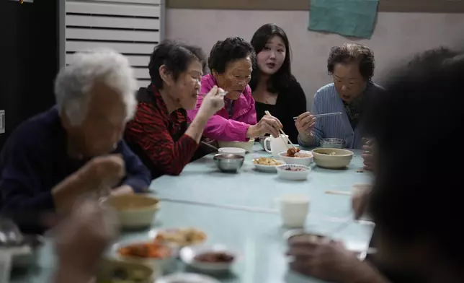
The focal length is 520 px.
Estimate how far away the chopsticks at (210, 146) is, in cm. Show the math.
Endpoints: (201, 141), (218, 149)
True span ≈ 11.5 cm
Span in pixels = √((218 − 201)² + (149 − 141)²) = 19 px
Distance from the camera = focal length × true span / span in pixels = 520 × 11.5 / 19 = 314.7 cm
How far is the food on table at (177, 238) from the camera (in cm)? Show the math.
Endpoints: (154, 238), (206, 235)
True span ≈ 14.6 cm
Span in pixels = √((206 − 154)² + (238 − 235)²) = 52 px
Distance from the camera = focal length × true span / span in pixels = 520 × 14.6 / 52 = 146.0 cm
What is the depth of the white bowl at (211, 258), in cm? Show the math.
Endpoints: (179, 255), (236, 255)
True span ≈ 14.7 cm
Span in pixels = 236 − 179 = 57 px
Distance from the camera = focal length × true span / span in pixels = 520 × 14.7 / 57 = 134.1 cm
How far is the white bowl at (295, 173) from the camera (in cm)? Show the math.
Endpoints: (276, 170), (309, 171)
True span ≈ 15.3 cm
Span in pixels = √((309 − 276)² + (171 − 170)²) = 33 px
Distance from the camera = focal length × true span / span in pixels = 520 × 15.3 / 33 = 241.1 cm
